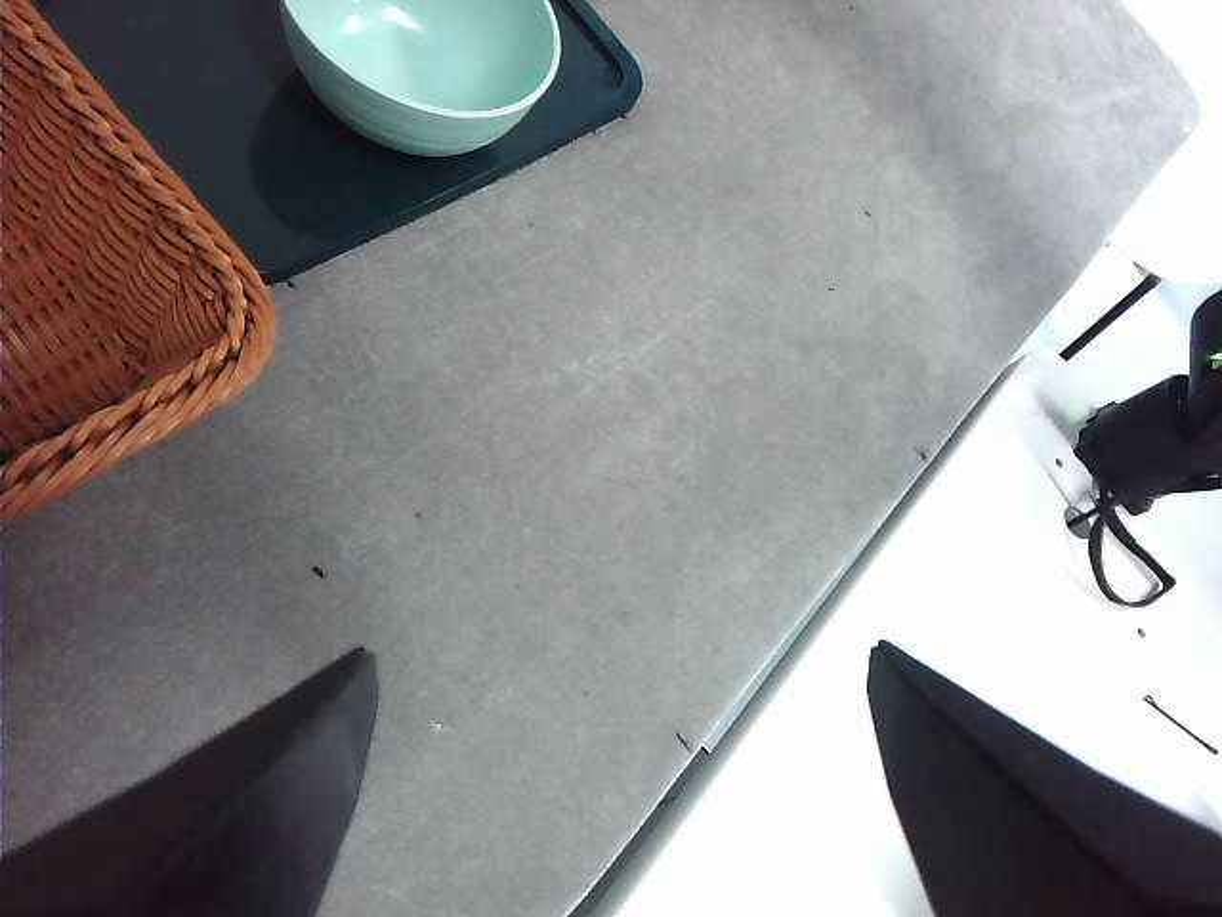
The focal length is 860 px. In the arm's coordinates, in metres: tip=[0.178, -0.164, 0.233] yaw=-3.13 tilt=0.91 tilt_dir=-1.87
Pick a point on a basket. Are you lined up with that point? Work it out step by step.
Basket: at (117, 304)
Spot straight below the gripper: (406, 822)
Offset right in the picture: about -0.124 m
Offset up in the picture: about 0.163 m
Picture right, in the arm's axes = (cos(yaw), sin(yaw)) = (cos(-3.13), sin(-3.13)) = (-1.000, -0.012)
Picture up, in the arm's axes = (-sin(yaw), cos(yaw)) = (0.012, -1.000)
Move = offset right * picture right + offset up * picture up = -0.124 * (-1.000, -0.012) + 0.163 * (0.012, -1.000) = (0.126, -0.162) m
Target = tip + move = (0.178, -0.164) + (0.126, -0.162) = (0.304, -0.326) m
Distance to move = sqrt(0.126^2 + (-0.162)^2) = 0.205 m
Lined up (within 0.02 m)? 0.205 >= 0.02, so no
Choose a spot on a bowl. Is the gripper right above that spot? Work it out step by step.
Bowl: at (419, 67)
Spot straight below the gripper: (406, 822)
Offset right in the picture: about -0.036 m
Offset up in the picture: about 0.338 m
Picture right, in the arm's axes = (cos(yaw), sin(yaw)) = (cos(-3.13), sin(-3.13)) = (-1.000, -0.012)
Picture up, in the arm's axes = (-sin(yaw), cos(yaw)) = (0.012, -1.000)
Move = offset right * picture right + offset up * picture up = -0.036 * (-1.000, -0.012) + 0.338 * (0.012, -1.000) = (0.040, -0.338) m
Target = tip + move = (0.178, -0.164) + (0.040, -0.338) = (0.218, -0.502) m
Distance to move = sqrt(0.040^2 + (-0.338)^2) = 0.340 m
Lined up (within 0.02 m)? 0.340 >= 0.02, so no
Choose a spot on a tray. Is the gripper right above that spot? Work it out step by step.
Tray: at (231, 155)
Spot straight below the gripper: (406, 822)
Offset right in the picture: about -0.104 m
Offset up in the picture: about 0.254 m
Picture right, in the arm's axes = (cos(yaw), sin(yaw)) = (cos(-3.13), sin(-3.13)) = (-1.000, -0.012)
Picture up, in the arm's axes = (-sin(yaw), cos(yaw)) = (0.012, -1.000)
Move = offset right * picture right + offset up * picture up = -0.104 * (-1.000, -0.012) + 0.254 * (0.012, -1.000) = (0.107, -0.253) m
Target = tip + move = (0.178, -0.164) + (0.107, -0.253) = (0.285, -0.417) m
Distance to move = sqrt(0.107^2 + (-0.253)^2) = 0.275 m
Lined up (within 0.02 m)? 0.275 >= 0.02, so no
